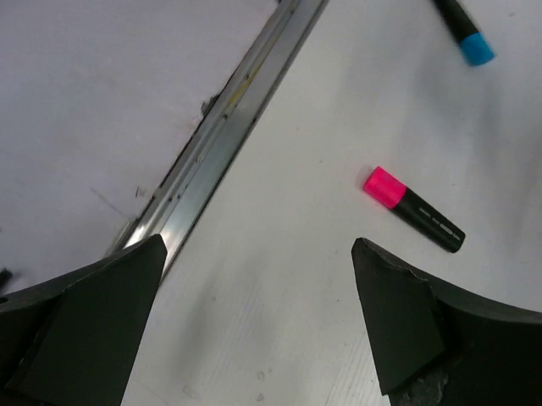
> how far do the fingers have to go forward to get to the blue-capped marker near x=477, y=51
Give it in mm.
289 mm
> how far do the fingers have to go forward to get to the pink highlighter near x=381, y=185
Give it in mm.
122 mm
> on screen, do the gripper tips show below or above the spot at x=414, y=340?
above
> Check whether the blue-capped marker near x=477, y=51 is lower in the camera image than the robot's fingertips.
no
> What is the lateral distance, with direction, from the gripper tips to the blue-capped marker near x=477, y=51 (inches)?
right: 9.3 in
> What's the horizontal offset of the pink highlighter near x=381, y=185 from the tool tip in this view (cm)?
right: 10.4 cm
